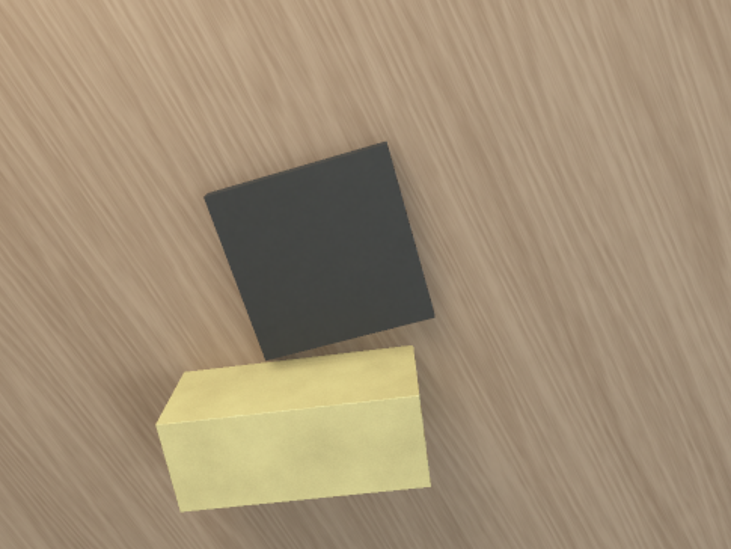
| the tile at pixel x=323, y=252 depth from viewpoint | 338 mm. |
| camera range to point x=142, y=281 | 354 mm. |
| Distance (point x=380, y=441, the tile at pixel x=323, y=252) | 97 mm. |
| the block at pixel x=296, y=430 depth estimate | 324 mm. |
